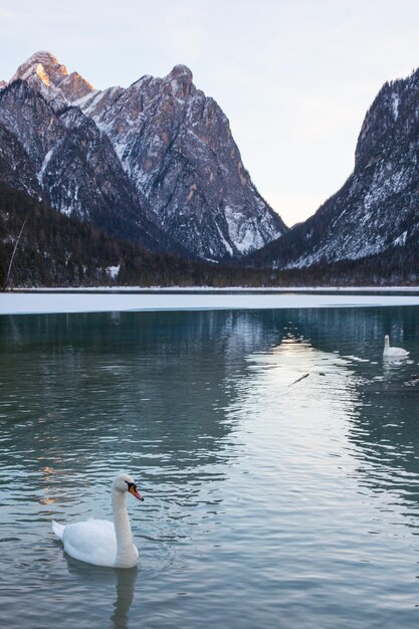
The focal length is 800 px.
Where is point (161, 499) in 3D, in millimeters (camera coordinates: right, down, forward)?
(-1069, 4109, 17656)

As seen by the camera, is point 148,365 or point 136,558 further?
point 148,365

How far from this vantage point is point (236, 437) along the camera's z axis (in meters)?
24.1

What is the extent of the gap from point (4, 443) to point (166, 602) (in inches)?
481

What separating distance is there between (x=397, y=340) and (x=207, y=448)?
38.6m

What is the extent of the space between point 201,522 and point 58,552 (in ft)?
9.81

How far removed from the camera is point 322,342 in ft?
188

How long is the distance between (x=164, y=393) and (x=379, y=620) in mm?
21540

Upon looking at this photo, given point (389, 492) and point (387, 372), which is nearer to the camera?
point (389, 492)

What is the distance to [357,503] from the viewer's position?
57.1 feet

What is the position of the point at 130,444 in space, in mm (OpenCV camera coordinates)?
(-2326, 3813, 23344)

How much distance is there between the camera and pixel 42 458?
2166cm

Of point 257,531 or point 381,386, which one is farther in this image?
point 381,386

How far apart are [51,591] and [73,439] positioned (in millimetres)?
11277

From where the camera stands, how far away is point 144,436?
2450cm

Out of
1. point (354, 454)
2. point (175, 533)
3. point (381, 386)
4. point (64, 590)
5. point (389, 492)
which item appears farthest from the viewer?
point (381, 386)

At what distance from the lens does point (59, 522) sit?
1602 cm

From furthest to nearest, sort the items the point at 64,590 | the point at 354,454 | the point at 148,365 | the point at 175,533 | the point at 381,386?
1. the point at 148,365
2. the point at 381,386
3. the point at 354,454
4. the point at 175,533
5. the point at 64,590

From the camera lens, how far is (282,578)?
13.4m

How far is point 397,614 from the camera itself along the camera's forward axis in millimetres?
12078

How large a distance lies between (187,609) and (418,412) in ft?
58.6

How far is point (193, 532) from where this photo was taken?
15.6 m

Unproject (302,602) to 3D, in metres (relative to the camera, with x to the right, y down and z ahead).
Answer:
(1.46, 4.51, 12.48)
